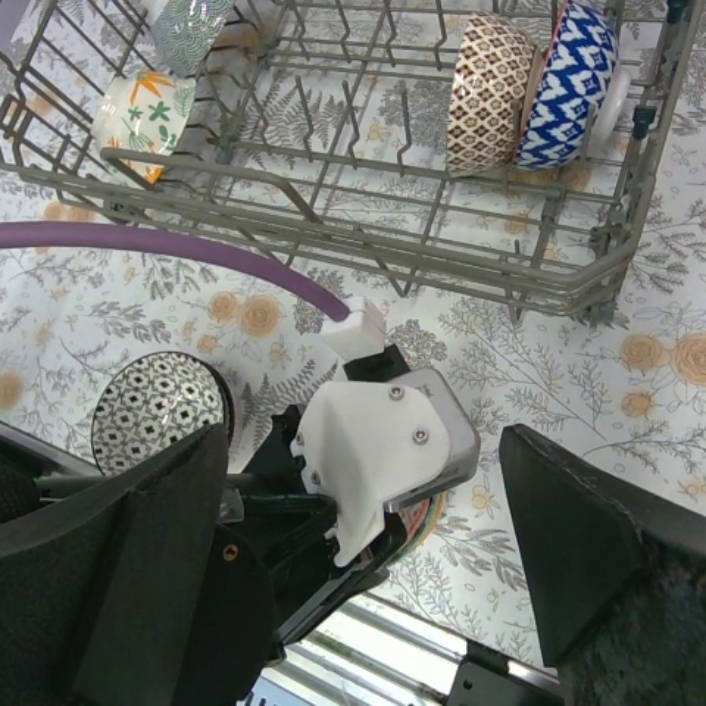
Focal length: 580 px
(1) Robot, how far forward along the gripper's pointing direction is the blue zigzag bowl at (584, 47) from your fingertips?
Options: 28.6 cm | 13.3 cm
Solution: 28.6 cm
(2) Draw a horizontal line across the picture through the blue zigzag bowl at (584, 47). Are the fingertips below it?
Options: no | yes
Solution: yes
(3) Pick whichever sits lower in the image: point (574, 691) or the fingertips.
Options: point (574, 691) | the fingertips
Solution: point (574, 691)
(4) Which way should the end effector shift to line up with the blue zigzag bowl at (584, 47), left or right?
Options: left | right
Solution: right
